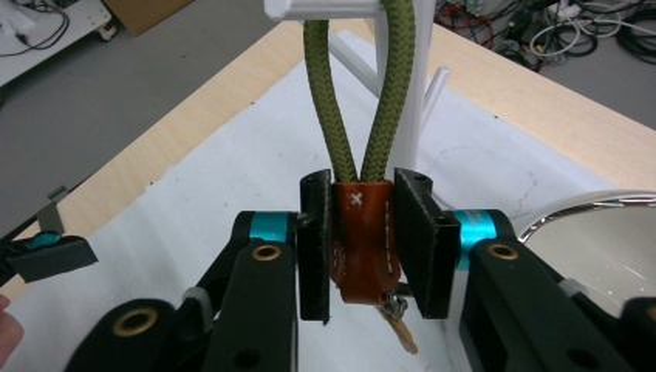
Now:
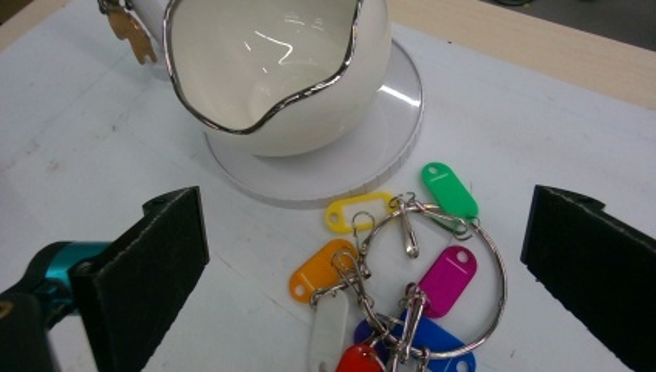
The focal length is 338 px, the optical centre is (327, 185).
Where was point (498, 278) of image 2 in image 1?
out of view
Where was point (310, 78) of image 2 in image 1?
hidden
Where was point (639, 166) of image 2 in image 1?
out of view
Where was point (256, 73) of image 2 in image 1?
hidden
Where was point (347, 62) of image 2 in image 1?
out of view
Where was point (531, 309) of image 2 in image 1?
out of view
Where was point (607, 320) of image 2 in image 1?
on the gripper
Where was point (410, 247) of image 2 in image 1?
out of view
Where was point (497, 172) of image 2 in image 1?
out of view
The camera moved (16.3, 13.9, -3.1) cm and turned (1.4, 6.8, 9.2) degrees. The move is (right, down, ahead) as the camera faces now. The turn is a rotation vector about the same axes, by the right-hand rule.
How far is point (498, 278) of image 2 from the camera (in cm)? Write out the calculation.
In image 1: out of view, so can't triangulate
Depth by eye ≈ 19.5 cm
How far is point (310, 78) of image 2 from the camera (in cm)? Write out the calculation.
In image 1: hidden, so can't triangulate
Depth by eye ≈ 24.8 cm
